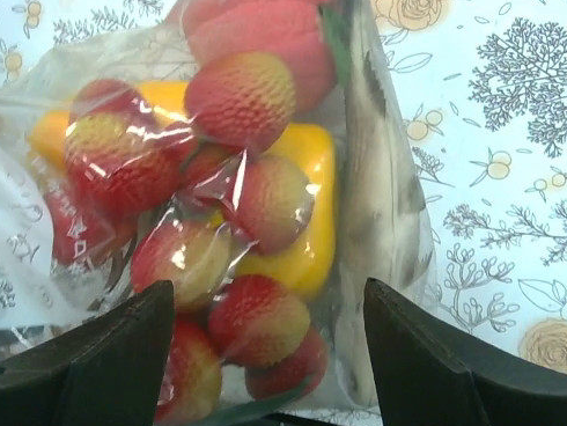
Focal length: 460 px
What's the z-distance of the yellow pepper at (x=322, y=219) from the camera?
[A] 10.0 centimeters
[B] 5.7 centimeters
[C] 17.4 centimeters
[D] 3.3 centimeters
[C]
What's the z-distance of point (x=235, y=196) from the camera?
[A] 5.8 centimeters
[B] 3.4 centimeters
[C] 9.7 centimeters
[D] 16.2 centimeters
[D]
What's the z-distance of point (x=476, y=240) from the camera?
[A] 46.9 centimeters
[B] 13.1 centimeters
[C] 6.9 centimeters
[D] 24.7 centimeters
[D]
